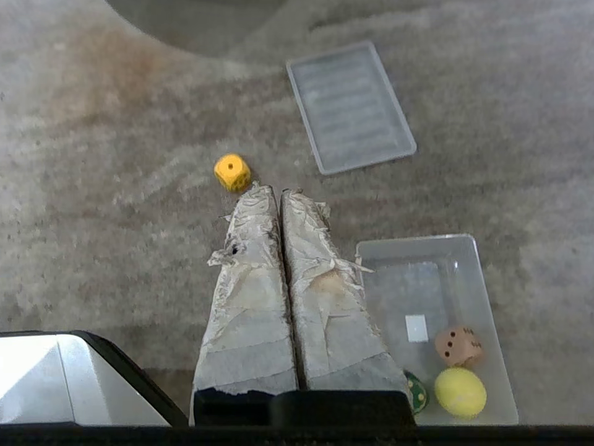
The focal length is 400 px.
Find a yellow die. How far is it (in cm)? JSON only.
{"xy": [232, 171], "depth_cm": 71.1}
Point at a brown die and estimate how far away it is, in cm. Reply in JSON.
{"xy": [457, 347], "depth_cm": 57.4}
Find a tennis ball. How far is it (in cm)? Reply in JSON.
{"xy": [460, 392], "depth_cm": 55.5}
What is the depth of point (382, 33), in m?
0.842
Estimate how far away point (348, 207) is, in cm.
72.1
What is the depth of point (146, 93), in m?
0.851
